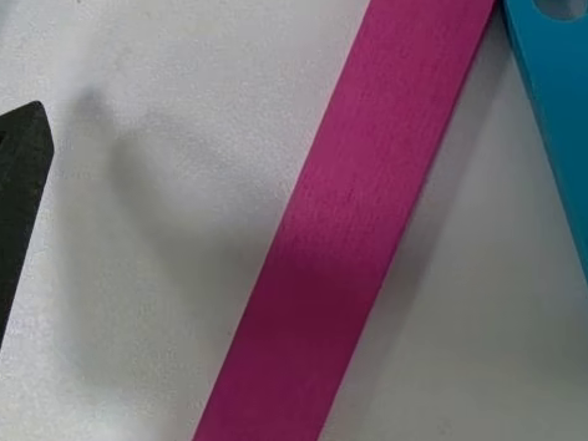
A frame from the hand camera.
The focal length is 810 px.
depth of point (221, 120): 13.4 centimetres.
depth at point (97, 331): 13.7 centimetres.
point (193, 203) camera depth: 13.4 centimetres.
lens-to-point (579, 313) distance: 12.6 centimetres.
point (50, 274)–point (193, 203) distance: 2.7 centimetres.
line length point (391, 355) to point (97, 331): 4.9 centimetres.
